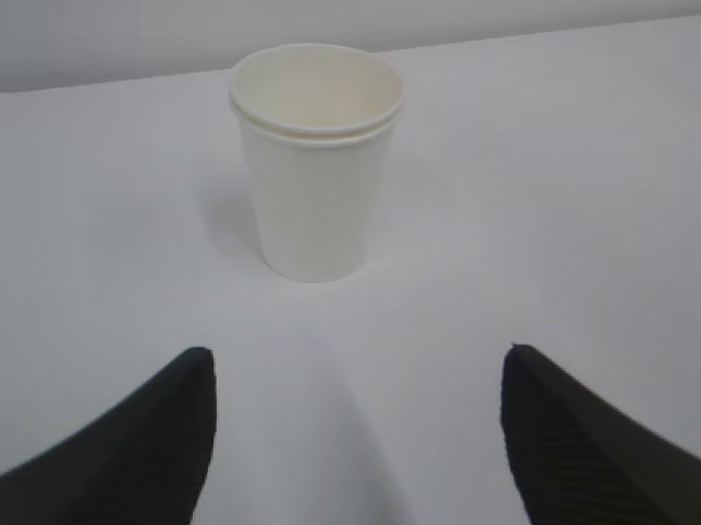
How far does the camera sit from the untouched white tapered paper cup at x=314, y=165? Roughly is fine. Spell it out.
=> One hundred ninety-six millimetres
How far does the camera sit from the spot at pixel x=616, y=61? Roughly is fine. Spell it out.
=> Four hundred sixty-seven millimetres
How far does the camera sit from the spot at pixel x=119, y=498? Roughly is fine. Spell it out.
=> Seventy-five millimetres
How far does the camera sit from the spot at pixel x=234, y=261? Roughly is fine. Spell it out.
=> Two hundred fifty-six millimetres
